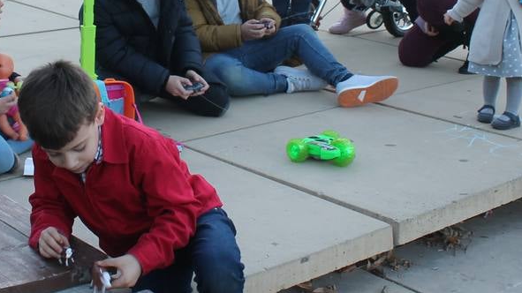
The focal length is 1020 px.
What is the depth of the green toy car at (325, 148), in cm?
444.9
